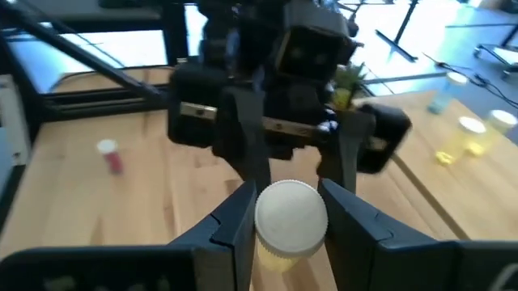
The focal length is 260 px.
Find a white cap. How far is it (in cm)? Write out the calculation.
Position in the image: (289, 217)
Edges: (291, 181), (291, 257)
Size in the image = 257 - 181 = 76 px
Physical size ≈ 2.6 cm
Distance = focal length * physical size / size in the image = 260 * 2.6 / 76 = 8.9 cm
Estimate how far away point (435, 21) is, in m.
3.776
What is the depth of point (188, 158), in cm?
49.1
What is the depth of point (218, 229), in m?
0.065
